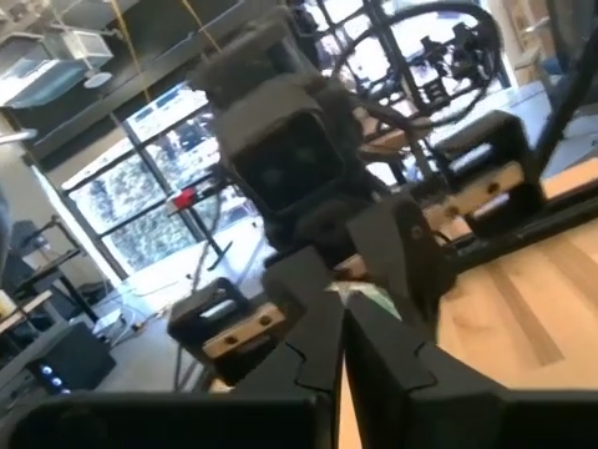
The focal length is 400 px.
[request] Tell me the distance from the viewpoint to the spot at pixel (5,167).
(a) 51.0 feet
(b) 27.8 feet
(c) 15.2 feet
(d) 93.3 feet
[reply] c
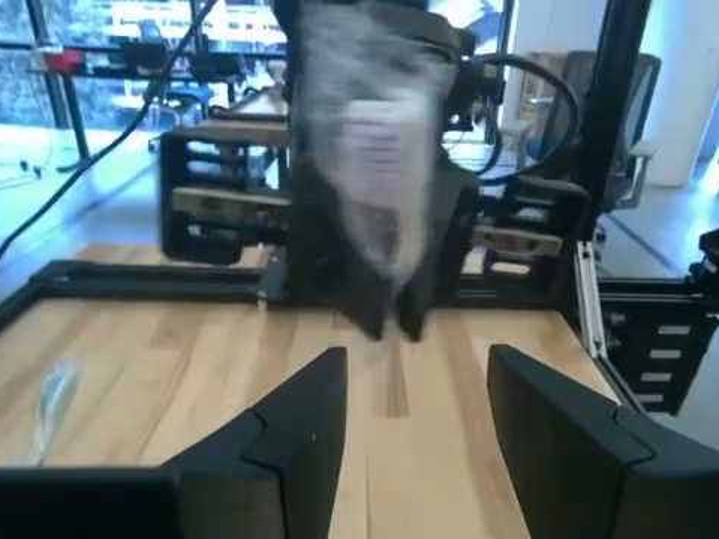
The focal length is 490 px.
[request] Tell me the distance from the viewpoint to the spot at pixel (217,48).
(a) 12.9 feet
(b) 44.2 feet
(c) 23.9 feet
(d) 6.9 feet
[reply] a
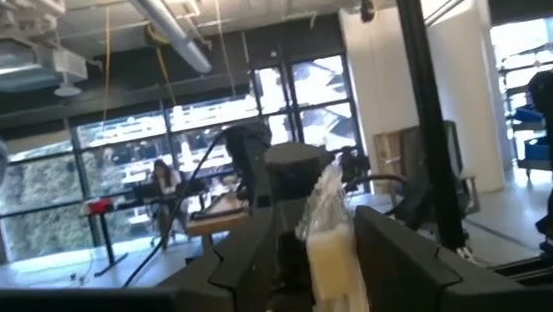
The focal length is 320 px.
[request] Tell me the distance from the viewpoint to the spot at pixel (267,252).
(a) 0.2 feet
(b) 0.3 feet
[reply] b
